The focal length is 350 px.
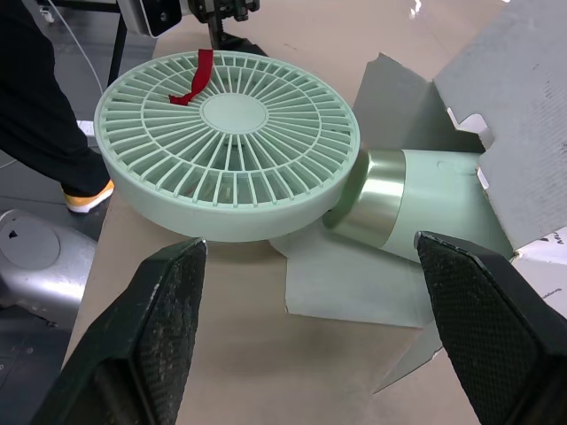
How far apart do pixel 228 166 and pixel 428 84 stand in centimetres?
16.6

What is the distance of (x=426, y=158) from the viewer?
20.4 centimetres

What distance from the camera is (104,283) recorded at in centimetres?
19.3

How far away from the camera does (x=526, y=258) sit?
0.146 metres

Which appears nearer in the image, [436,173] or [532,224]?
[532,224]

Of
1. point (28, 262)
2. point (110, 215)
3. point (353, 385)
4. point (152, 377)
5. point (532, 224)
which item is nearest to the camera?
point (152, 377)

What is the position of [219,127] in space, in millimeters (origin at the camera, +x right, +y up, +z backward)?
(-36, 46, -186)

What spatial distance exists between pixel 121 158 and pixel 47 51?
0.839m

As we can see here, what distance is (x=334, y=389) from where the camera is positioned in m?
0.177

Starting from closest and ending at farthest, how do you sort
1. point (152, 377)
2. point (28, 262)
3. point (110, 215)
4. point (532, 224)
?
point (152, 377)
point (532, 224)
point (110, 215)
point (28, 262)

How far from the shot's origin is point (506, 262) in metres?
0.072

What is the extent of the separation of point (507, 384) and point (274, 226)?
0.116 metres

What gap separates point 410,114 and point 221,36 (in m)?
0.189

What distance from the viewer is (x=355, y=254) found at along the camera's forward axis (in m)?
0.233

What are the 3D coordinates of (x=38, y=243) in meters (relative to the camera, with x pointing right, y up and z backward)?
(-0.236, -0.028, -0.329)

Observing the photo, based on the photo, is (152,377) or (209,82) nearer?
(152,377)

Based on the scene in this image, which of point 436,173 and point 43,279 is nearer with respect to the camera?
point 436,173

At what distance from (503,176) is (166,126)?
168 millimetres

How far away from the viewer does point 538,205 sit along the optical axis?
0.145m

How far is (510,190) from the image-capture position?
6.26 inches

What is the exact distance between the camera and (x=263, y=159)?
18.0cm

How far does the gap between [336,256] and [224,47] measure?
22.8 centimetres

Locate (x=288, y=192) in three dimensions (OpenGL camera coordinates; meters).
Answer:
(0.001, 0.010, -0.161)
